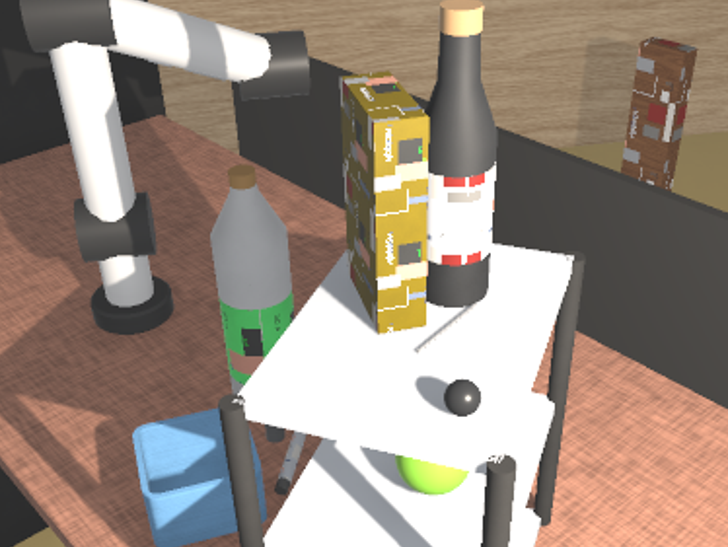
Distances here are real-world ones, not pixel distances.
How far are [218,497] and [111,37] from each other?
550 mm

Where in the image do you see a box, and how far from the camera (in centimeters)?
(386, 199), 64.1 centimeters

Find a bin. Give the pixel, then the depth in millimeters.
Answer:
[185, 464], 1044 millimeters

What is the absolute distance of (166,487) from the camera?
3.353 feet

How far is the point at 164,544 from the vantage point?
0.944m

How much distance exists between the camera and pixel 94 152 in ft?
3.801

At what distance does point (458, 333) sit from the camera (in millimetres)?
698

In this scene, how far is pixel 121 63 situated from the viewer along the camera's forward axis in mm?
1879

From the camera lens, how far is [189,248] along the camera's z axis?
149.1 cm

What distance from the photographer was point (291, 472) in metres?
1.024

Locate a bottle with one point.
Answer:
[250, 275]

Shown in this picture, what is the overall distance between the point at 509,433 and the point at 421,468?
155mm

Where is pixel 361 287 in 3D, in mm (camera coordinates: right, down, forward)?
(-2, 11, 734)

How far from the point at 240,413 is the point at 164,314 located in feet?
2.293

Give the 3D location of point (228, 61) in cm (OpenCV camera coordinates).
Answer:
(-17.8, -27.8, 121.2)

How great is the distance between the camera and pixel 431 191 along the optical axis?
683 millimetres
